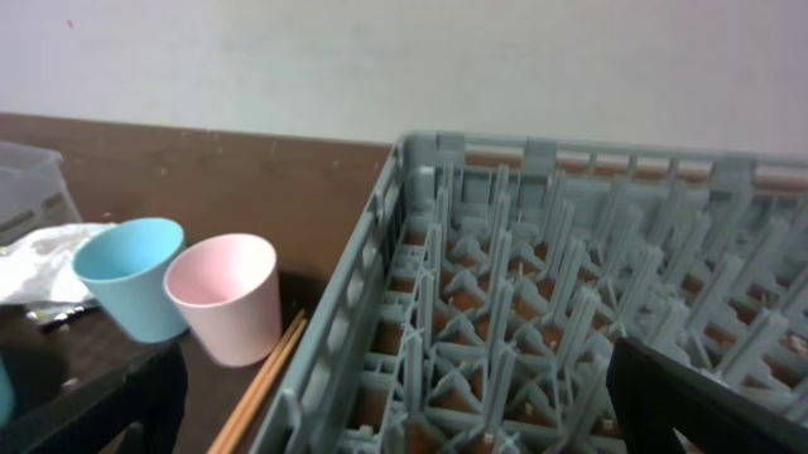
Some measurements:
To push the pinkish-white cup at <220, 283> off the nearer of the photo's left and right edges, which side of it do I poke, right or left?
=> Right
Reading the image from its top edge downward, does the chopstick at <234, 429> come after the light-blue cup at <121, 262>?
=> Yes
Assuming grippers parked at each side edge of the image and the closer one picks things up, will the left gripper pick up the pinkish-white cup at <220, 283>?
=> Yes
